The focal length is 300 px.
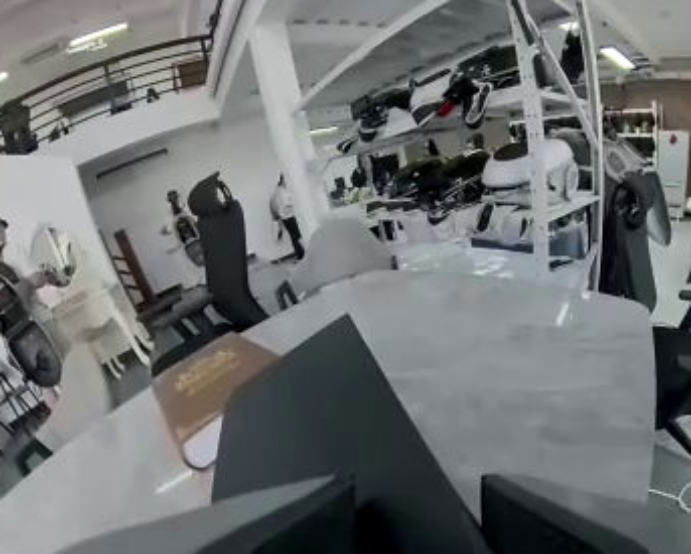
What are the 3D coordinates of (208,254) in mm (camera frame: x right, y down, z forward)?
(-672, -118, 1510)

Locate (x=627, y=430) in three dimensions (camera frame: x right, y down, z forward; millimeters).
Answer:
(234, 124, 164)

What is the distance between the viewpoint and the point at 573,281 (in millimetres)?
1120

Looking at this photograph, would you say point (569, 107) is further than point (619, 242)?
Yes

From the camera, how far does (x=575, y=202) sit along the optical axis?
3.289 feet

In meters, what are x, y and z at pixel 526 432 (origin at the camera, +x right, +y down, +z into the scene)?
(0.155, 0.134, 0.210)

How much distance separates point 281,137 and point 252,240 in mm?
3549

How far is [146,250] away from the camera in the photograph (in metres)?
4.835

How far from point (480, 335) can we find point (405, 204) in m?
1.233

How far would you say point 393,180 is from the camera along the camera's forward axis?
68.65 inches

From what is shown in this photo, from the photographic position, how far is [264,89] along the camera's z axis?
7.983 ft

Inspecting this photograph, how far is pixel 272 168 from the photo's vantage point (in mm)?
5749

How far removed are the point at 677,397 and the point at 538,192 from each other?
0.895 meters

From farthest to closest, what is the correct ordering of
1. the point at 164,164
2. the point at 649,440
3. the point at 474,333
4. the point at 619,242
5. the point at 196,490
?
the point at 164,164 → the point at 619,242 → the point at 474,333 → the point at 196,490 → the point at 649,440

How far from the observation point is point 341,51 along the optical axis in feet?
11.281

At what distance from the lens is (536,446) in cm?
19.2

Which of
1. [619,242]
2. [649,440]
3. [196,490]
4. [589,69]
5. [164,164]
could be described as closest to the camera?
[649,440]

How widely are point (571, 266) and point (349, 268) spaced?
1.082 meters

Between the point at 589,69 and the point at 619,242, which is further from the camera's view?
the point at 589,69

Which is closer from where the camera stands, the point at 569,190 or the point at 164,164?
the point at 569,190

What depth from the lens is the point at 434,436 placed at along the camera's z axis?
0.246 meters

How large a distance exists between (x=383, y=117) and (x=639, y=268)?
1379mm

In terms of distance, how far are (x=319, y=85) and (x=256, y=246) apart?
170.08 inches
